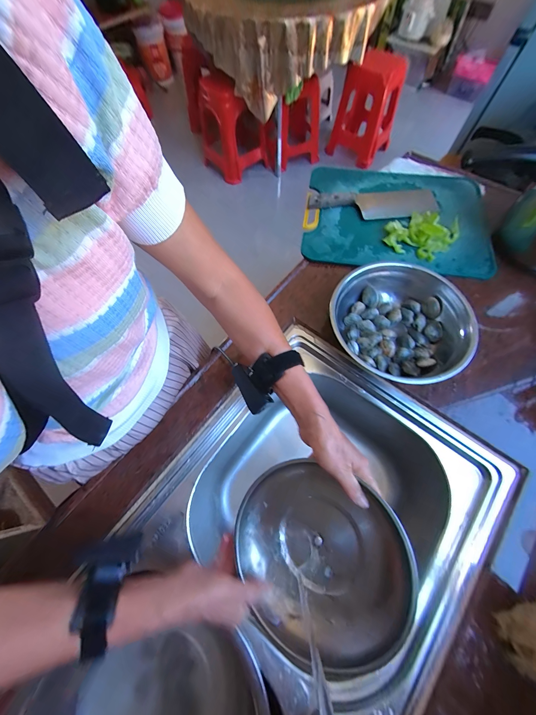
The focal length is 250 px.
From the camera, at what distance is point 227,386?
17.35 inches

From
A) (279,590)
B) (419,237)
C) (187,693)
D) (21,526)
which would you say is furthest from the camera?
(21,526)

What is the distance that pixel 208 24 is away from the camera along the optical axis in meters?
1.334

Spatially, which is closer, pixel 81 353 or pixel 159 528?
pixel 81 353

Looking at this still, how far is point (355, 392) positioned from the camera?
18.34 inches

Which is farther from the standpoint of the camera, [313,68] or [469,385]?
[313,68]

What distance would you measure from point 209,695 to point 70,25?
704 millimetres

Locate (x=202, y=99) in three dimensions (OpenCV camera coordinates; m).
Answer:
(-0.460, -1.806, 1.770)

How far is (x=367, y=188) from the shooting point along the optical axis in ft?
2.002

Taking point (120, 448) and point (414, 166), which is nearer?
point (120, 448)

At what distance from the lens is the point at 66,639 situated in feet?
0.748

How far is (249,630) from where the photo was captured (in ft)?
1.113

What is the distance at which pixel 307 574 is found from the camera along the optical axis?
0.323 m

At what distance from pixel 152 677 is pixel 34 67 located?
69.1cm

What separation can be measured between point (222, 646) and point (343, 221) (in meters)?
0.806

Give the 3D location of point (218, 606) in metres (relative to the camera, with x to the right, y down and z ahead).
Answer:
(-0.056, 0.278, 0.282)

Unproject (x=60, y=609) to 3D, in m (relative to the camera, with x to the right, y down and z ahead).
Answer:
(-0.198, 0.240, 0.241)

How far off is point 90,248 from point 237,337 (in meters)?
0.175

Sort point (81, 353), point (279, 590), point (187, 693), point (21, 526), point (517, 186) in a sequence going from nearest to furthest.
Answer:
point (81, 353), point (279, 590), point (187, 693), point (517, 186), point (21, 526)

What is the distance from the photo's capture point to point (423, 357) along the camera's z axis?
43.2 cm

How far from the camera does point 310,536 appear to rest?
0.334 meters

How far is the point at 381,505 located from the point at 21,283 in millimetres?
366

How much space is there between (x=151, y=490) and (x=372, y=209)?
2.304ft
